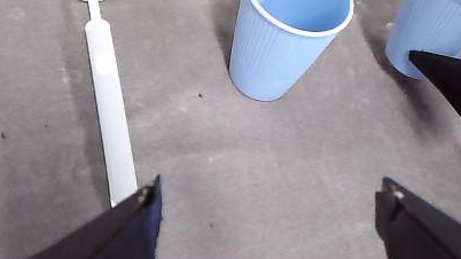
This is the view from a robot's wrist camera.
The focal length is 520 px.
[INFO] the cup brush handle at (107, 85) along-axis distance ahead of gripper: 260 millimeters
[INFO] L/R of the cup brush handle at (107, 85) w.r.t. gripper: Left
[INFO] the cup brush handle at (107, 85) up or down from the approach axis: Down
